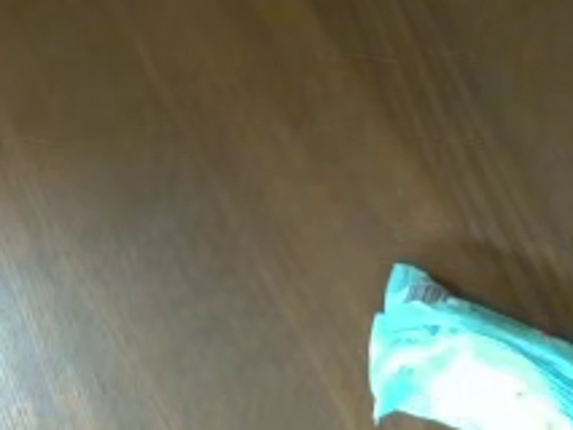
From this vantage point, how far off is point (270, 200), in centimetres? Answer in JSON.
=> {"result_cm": 47.0}
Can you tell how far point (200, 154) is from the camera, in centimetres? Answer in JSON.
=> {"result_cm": 48.5}
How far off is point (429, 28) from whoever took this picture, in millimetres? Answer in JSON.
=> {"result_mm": 490}
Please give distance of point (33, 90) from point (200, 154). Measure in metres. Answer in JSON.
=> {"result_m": 0.111}
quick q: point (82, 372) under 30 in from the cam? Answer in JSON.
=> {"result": true}
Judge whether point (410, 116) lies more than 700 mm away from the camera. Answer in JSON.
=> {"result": false}
